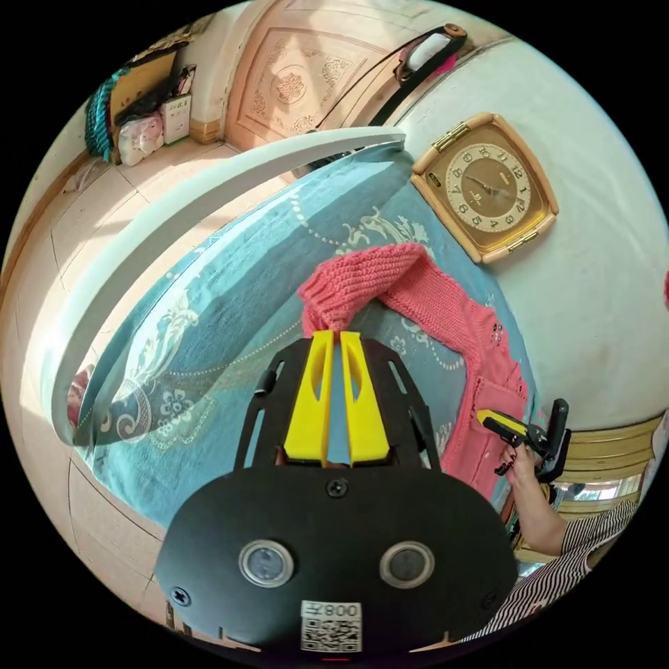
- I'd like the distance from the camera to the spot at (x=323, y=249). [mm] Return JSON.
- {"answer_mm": 256}
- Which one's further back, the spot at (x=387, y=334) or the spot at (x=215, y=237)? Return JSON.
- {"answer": "spot at (x=387, y=334)"}
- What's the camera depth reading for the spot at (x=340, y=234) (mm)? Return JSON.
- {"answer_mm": 273}
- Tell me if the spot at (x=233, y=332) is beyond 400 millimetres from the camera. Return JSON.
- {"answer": false}
